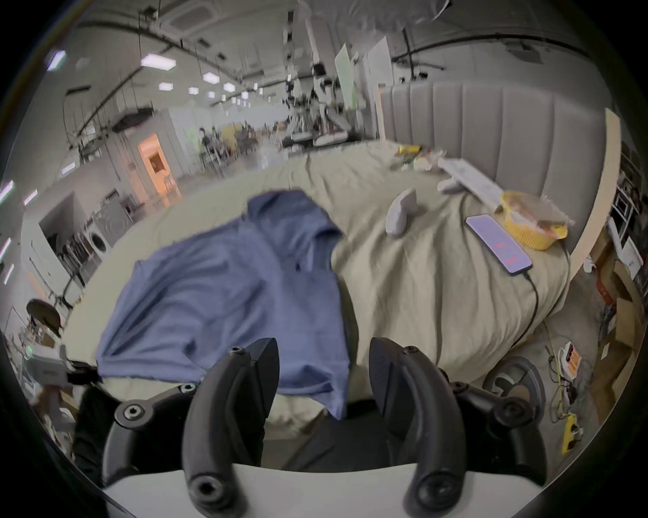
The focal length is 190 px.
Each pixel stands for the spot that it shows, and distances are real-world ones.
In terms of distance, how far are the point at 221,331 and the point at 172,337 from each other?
0.356ft

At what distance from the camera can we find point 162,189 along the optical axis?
4.84m

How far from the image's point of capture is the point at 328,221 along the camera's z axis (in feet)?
1.26

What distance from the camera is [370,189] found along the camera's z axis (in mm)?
487

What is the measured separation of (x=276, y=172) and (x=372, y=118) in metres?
3.29

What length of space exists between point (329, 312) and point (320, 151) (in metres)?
1.01

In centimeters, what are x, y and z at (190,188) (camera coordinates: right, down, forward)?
(-345.0, -183.6, 393.2)

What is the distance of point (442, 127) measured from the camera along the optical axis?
1.675ft

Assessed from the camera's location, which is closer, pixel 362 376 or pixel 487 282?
pixel 362 376

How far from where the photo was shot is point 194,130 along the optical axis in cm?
455.5

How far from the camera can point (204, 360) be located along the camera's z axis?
0.21m

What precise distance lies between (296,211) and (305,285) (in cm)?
23.9

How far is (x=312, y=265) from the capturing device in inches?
12.03

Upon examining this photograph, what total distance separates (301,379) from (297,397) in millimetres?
21

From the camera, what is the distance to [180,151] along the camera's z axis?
15.467ft

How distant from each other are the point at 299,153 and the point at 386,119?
8.530 ft

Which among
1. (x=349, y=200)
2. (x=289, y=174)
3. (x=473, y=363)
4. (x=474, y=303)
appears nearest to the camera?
(x=473, y=363)

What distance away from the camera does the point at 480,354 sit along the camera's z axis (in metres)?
0.16

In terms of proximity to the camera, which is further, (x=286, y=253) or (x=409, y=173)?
(x=409, y=173)

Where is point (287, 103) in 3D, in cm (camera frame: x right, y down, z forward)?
(-74.0, -310.0, 294.9)

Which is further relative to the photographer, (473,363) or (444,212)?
(444,212)

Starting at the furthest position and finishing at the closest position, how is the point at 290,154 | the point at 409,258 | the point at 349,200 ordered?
the point at 290,154 > the point at 349,200 > the point at 409,258

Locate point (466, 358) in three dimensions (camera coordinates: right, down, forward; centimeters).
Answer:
(16.2, 11.3, 15.9)
